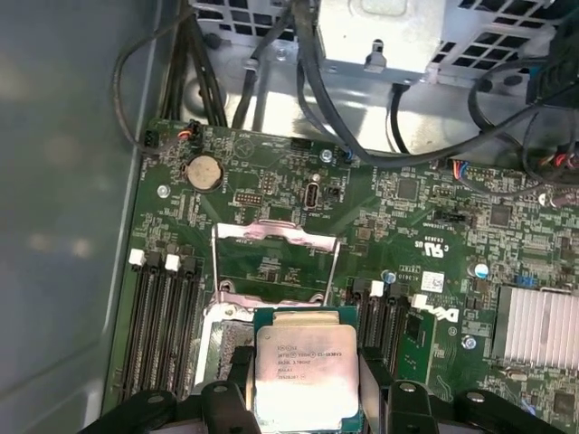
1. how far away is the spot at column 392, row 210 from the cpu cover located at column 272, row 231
7.3 centimetres
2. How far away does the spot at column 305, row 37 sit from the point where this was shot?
15.0 centimetres
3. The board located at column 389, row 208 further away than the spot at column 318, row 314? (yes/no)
yes
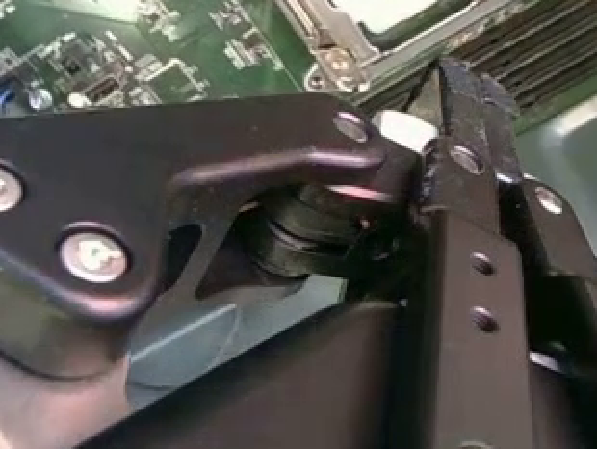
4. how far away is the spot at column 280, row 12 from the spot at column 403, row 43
4.5 centimetres
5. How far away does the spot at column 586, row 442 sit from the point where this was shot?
8.1 centimetres
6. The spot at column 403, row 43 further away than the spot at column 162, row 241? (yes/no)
yes
